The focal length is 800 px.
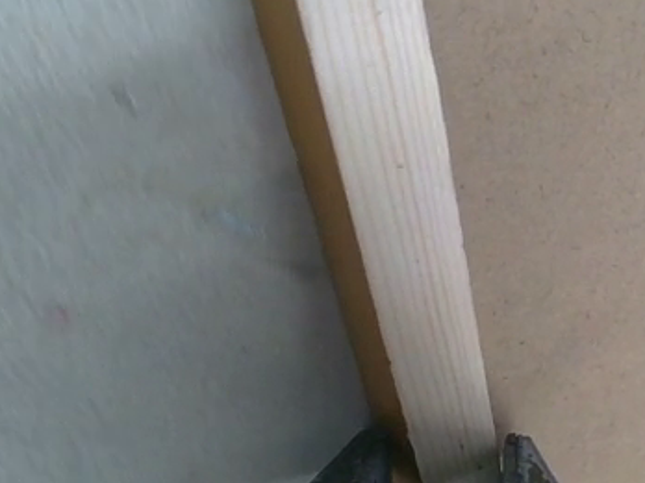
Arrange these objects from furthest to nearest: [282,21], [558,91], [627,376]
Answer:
[627,376]
[558,91]
[282,21]

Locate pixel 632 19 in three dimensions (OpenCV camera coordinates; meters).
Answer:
(0.049, -0.035, 0.121)

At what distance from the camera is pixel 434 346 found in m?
0.128

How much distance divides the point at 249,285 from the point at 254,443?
3.1cm

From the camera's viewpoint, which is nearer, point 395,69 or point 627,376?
point 395,69

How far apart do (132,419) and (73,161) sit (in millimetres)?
41

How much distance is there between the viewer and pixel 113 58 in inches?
4.11

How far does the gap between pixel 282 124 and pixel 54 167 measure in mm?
29

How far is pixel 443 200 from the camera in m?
0.117

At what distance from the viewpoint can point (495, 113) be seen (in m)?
0.121

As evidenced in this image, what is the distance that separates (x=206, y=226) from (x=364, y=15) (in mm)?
37

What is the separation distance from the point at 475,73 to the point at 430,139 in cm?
1.3

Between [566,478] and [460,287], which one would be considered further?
[566,478]

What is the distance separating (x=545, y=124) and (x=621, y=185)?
0.022 metres

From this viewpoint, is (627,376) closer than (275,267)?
No

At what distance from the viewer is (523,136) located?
0.124 m

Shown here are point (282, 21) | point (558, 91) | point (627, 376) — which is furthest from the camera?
point (627, 376)

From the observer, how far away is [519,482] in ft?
0.352

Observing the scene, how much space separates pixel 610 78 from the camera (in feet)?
0.411

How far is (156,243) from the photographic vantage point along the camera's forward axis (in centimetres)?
11.6

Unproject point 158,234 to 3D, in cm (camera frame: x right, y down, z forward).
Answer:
(-2.2, -0.1, 11.6)

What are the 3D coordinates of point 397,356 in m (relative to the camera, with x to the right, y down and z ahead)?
(0.012, 0.018, 0.126)

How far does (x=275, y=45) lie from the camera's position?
10.7cm
